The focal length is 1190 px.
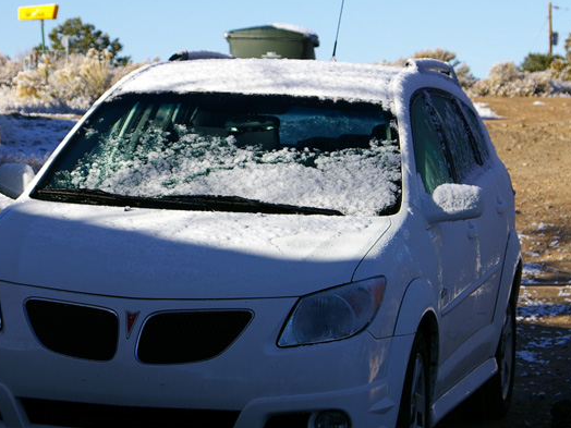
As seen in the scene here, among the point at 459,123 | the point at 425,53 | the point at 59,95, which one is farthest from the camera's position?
the point at 425,53

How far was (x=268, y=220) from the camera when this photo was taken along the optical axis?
4.59 metres

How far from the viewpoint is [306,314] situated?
13.2 ft

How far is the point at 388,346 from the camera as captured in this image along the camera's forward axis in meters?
4.12

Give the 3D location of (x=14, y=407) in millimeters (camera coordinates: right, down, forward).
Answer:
(-930, 666, 4061)

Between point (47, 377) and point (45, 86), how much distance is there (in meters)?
27.9

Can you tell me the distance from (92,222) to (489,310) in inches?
89.9

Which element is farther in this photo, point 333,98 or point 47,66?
point 47,66

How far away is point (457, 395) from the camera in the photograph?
5258mm

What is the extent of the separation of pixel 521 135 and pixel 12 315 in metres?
18.8

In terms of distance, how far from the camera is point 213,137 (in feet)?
17.3

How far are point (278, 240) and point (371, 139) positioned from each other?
992 millimetres

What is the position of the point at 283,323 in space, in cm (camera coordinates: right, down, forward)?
(-1, 37, 398)

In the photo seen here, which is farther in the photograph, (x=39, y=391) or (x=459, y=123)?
(x=459, y=123)

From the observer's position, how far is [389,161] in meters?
5.01

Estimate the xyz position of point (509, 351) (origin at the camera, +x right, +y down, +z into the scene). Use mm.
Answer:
(1230, 755, 6577)

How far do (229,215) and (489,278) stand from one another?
178 cm

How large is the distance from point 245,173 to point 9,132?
594 inches

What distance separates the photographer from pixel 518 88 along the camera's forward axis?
1368 inches

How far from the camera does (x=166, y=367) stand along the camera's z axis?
3935 millimetres

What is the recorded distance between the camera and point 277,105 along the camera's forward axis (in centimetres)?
534

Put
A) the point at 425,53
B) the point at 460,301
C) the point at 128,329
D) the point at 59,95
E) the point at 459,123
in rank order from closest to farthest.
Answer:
1. the point at 128,329
2. the point at 460,301
3. the point at 459,123
4. the point at 59,95
5. the point at 425,53

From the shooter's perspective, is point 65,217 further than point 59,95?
No
